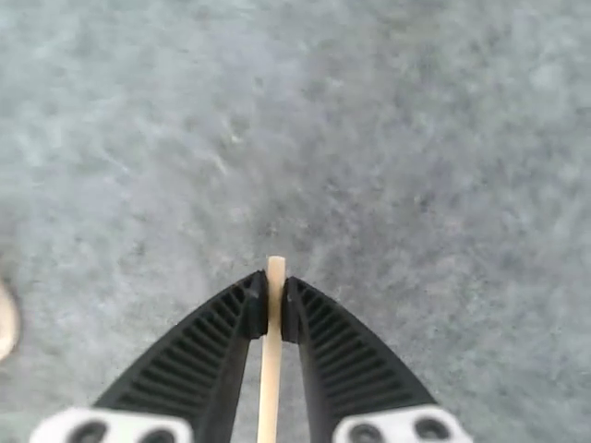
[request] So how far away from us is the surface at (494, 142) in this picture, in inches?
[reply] 5.3
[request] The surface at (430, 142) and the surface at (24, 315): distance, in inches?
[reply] 7.3
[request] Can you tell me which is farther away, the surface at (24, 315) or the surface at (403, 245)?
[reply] surface at (24, 315)
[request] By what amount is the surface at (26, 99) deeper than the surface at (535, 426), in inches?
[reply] 2.0
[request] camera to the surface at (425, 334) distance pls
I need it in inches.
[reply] 5.6
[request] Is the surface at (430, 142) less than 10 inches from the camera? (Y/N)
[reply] Y
